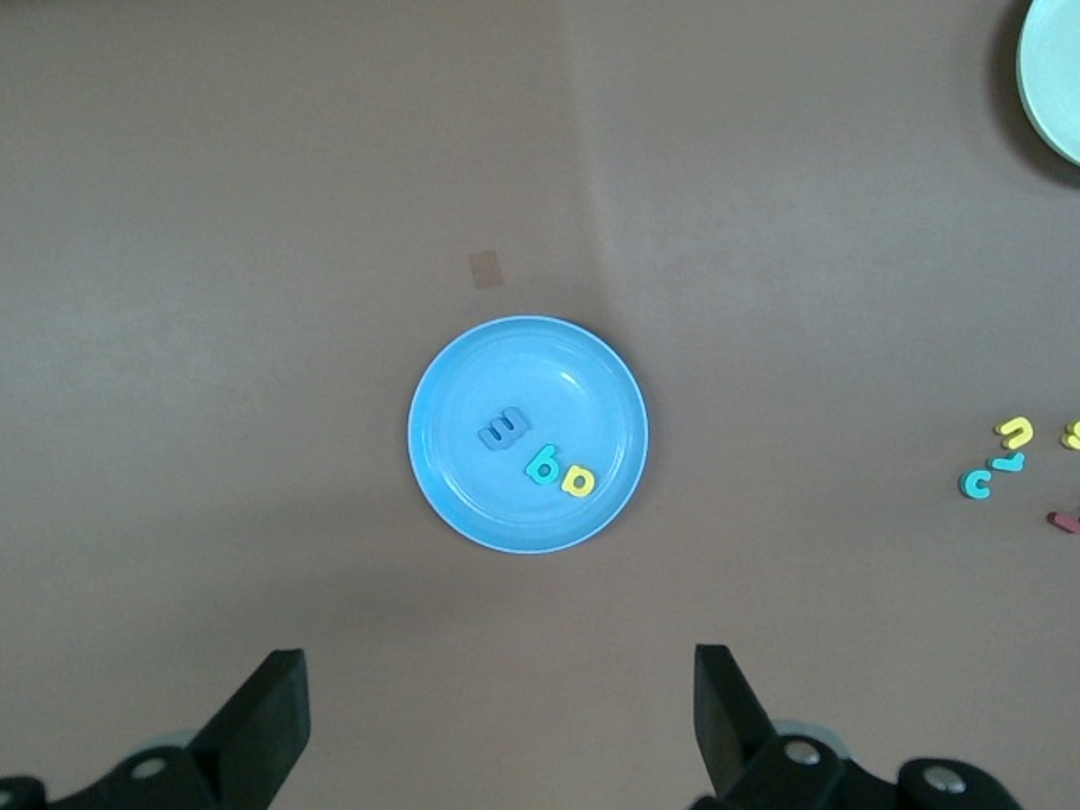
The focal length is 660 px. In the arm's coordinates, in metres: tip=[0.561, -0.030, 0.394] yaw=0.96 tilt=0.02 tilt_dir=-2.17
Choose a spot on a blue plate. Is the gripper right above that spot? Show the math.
Blue plate: at (527, 417)
Going straight down, the gripper lands at: (543, 443)
Offset right in the image: about -0.013 m
Offset up in the image: about 0.022 m
Image right, in the arm's axes = (cos(yaw), sin(yaw)) = (cos(0.96), sin(0.96)) = (0.574, 0.819)
Image up, in the arm's axes = (-sin(yaw), cos(yaw)) = (-0.819, 0.574)
Move = offset right * image right + offset up * image up = -0.013 * (0.574, 0.819) + 0.022 * (-0.819, 0.574) = (-0.025, 0.002) m
Goal = tip + move = (0.561, -0.030) + (-0.025, 0.002) = (0.536, -0.028) m
Distance to move = sqrt((-0.025)^2 + 0.002^2) = 0.025 m
Lined up (within 0.02 m)? 0.025 >= 0.02, so no
